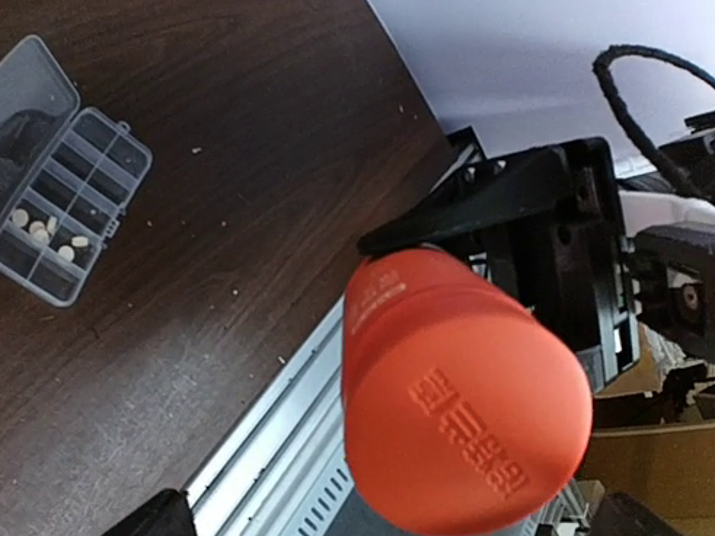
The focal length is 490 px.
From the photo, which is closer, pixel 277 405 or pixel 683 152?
pixel 683 152

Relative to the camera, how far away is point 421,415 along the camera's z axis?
8.8cm

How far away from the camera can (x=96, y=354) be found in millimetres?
289

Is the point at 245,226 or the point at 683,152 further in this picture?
the point at 245,226

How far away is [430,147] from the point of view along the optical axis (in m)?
0.629

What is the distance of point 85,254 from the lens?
0.289m

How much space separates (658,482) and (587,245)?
277.4 cm

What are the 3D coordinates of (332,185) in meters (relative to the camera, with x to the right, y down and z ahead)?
(-0.025, -0.081, 0.481)

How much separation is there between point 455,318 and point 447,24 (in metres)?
0.655

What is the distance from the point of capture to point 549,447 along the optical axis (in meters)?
0.087

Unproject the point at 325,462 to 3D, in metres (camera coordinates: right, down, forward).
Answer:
(-0.029, 0.168, 0.402)

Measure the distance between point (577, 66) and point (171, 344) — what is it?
584mm

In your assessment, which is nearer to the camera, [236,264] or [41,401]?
[41,401]

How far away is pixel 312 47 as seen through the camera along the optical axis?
500 mm

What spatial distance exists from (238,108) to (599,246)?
1.113ft

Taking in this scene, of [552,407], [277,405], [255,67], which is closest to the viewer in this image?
[552,407]

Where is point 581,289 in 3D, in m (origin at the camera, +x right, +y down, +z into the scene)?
(0.088, 0.008, 0.179)

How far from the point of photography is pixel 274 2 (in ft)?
1.540

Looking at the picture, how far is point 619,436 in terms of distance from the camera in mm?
2581

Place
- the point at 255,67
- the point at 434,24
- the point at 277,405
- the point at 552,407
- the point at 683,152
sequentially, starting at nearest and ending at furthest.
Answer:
the point at 552,407 → the point at 683,152 → the point at 277,405 → the point at 255,67 → the point at 434,24

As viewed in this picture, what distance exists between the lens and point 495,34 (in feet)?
1.976

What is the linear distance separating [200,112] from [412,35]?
1.341 feet

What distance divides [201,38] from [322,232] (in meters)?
0.214
